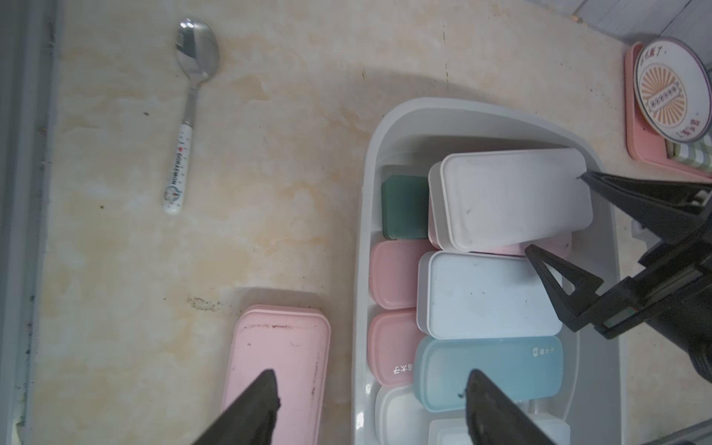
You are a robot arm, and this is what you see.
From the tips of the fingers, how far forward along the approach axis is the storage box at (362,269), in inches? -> 4.2 inches.
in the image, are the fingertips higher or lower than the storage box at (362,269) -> Lower.
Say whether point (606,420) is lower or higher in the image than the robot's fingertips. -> Lower.
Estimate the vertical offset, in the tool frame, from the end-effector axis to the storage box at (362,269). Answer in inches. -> 1.1 inches down.
